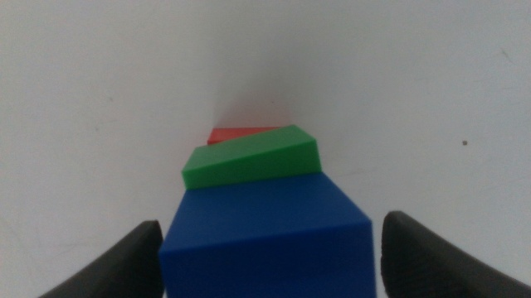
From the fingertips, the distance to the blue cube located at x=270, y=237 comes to 0.020 m.
